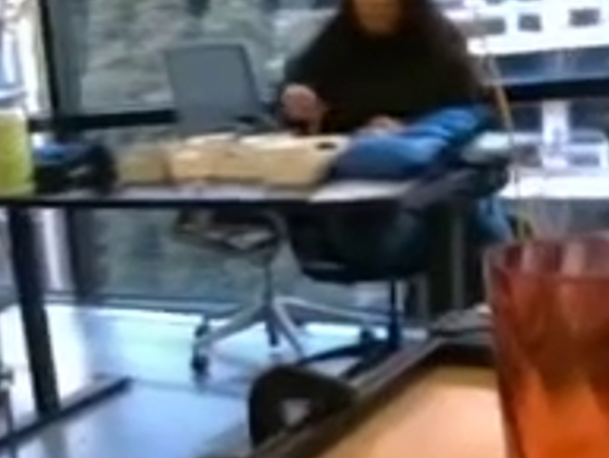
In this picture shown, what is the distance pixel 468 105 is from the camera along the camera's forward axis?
268.4cm

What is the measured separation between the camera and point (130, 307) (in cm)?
417.9

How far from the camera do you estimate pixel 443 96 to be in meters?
2.757

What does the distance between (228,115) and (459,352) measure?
9.254 ft

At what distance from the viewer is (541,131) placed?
3.538 metres

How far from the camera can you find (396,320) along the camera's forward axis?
3065 mm

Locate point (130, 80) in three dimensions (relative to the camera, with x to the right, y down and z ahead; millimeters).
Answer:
(-714, -597, 4159)

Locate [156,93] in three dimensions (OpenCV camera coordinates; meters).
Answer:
(-0.605, -0.538, 4.116)

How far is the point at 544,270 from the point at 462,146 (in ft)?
6.323

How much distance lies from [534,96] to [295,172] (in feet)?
4.742

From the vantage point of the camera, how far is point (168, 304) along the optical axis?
4.099 m

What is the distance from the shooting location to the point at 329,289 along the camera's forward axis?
355.5 centimetres

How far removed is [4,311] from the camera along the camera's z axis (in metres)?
3.535

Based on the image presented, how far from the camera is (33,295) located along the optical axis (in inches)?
119.09

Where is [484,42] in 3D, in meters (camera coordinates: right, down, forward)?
(0.574, -0.605, 3.580)
